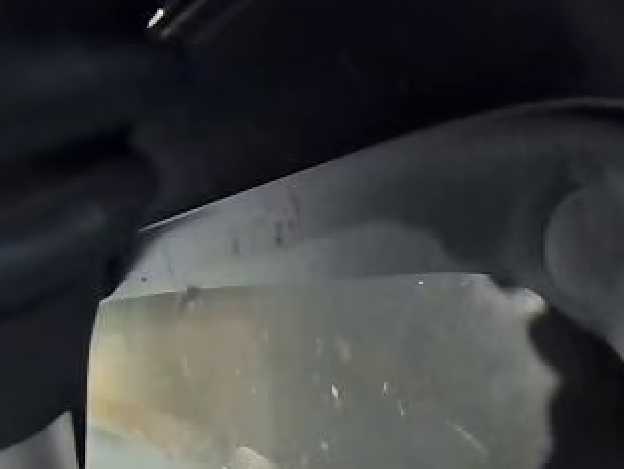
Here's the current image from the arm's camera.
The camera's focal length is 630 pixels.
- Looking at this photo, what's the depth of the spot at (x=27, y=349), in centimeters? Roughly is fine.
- About 7 cm
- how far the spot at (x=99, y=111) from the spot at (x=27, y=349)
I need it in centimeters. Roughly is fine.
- About 3 cm
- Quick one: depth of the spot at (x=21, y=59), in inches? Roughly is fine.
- About 2 in
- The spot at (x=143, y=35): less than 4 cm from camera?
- No
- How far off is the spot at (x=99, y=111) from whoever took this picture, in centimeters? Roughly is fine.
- About 7 cm
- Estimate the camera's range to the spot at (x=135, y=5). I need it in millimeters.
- About 68 mm
